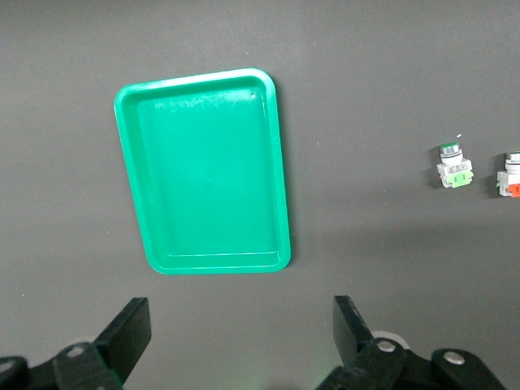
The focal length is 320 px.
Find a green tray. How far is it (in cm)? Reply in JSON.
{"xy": [207, 171], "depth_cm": 54.0}
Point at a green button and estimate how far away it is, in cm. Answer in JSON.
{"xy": [453, 165], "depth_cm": 45.3}
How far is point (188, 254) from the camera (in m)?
0.590
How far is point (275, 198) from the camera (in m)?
0.509
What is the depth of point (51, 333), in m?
0.700
